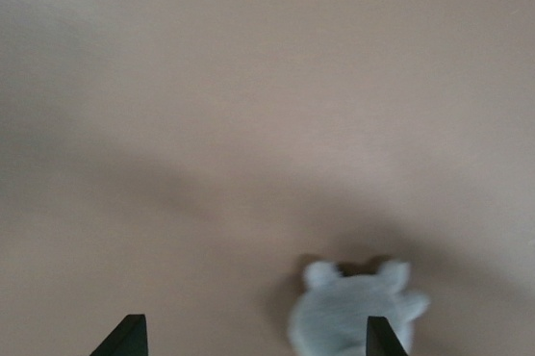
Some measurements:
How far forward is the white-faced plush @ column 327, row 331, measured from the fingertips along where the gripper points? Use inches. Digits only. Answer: 4.0
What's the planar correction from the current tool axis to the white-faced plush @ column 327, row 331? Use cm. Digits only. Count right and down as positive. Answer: +4.5, +4.5
